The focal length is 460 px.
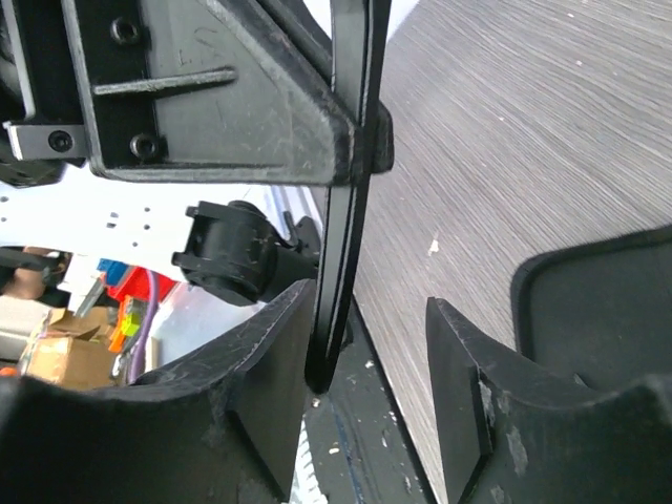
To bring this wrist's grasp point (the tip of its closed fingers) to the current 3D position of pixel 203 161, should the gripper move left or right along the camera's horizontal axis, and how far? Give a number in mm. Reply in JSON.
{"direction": "left", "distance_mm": 43}

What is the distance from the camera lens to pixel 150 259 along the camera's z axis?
0.418m

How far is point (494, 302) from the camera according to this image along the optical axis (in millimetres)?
332

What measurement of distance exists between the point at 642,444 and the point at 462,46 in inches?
19.79

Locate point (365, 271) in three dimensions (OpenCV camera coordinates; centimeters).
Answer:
(3.1, 2.0, 46.0)

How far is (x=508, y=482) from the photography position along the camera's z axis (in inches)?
2.45

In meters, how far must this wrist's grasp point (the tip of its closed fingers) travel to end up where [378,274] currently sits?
0.298

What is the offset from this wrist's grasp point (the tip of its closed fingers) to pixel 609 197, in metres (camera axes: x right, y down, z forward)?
(0.175, -0.054, 0.140)

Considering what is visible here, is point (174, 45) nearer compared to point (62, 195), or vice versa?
point (174, 45)

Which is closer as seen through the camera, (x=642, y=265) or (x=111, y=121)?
(x=111, y=121)

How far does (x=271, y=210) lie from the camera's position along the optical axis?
2.179 ft

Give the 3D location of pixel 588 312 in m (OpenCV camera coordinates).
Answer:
(0.153, 0.037, 0.262)

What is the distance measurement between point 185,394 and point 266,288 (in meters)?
0.390

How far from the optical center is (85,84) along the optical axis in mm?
124

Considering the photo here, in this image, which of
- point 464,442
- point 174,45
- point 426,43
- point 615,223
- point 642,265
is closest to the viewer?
point 464,442

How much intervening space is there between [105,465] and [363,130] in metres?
0.066

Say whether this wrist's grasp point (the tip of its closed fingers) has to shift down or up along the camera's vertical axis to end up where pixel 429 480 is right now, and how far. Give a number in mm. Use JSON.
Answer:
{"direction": "down", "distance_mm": 148}

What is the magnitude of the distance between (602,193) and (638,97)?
7.4cm

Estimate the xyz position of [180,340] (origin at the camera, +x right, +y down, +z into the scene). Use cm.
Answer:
(-25.2, 14.5, 76.0)

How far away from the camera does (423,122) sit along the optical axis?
0.475 m

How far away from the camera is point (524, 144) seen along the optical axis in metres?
0.361

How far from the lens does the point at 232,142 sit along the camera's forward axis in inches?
4.27

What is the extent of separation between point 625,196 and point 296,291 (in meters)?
0.249

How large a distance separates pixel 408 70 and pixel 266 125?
1.582 feet

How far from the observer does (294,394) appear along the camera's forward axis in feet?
0.432

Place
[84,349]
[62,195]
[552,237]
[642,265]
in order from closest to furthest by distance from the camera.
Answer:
[642,265] → [552,237] → [62,195] → [84,349]

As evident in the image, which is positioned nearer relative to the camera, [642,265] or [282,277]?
[642,265]
